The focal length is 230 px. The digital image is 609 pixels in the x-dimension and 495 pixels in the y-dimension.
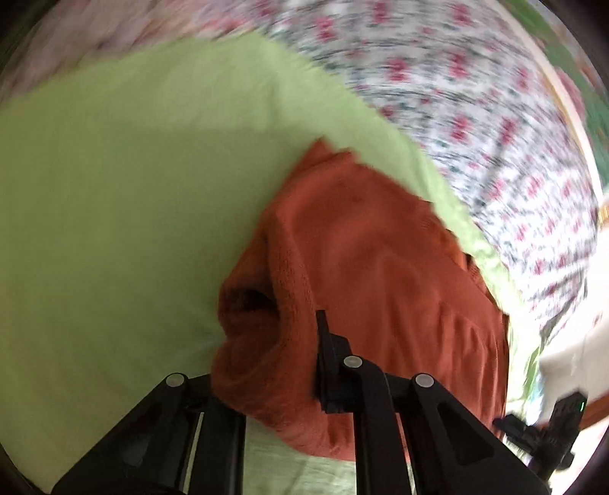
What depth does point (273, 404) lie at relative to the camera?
2.54 inches

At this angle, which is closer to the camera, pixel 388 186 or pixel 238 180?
pixel 238 180

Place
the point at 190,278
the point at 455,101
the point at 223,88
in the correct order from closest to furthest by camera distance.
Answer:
1. the point at 190,278
2. the point at 223,88
3. the point at 455,101

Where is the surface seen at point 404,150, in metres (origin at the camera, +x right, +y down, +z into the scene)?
(0.179, -0.180, 0.347)

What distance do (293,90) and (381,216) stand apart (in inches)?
8.76

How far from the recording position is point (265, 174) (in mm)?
209

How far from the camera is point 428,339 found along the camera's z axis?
0.220 metres

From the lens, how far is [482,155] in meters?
0.317

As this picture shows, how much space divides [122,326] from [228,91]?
27.4 cm

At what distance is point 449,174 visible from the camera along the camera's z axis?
37.5 cm

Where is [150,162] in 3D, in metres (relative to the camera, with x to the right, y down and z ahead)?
(-0.126, -0.077, 0.156)

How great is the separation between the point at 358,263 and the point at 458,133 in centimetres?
34.4

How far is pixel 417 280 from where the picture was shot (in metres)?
0.243

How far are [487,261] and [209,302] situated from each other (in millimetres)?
528

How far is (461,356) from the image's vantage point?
24.9 centimetres

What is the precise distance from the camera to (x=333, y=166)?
0.762 ft

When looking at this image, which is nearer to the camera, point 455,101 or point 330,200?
point 330,200

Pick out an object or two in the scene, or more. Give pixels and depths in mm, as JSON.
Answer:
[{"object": "garment", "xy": [381, 267], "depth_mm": 222}]
